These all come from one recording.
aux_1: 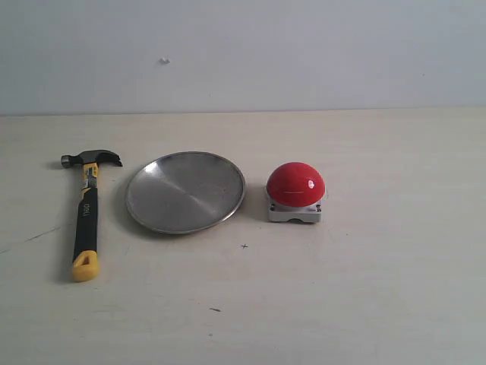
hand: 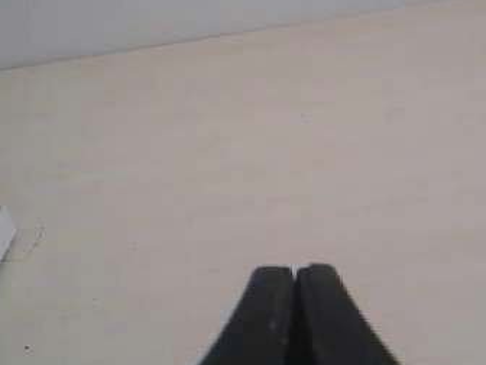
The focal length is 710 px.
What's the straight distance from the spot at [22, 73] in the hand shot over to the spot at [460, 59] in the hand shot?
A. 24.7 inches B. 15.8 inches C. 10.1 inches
B. 15.8 inches

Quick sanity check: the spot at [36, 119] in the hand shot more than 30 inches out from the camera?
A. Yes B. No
B. No

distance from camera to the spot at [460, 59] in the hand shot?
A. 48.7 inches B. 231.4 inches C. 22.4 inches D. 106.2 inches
C. 22.4 inches

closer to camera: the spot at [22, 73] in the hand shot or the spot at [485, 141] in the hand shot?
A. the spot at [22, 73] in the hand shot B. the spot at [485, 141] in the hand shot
B. the spot at [485, 141] in the hand shot

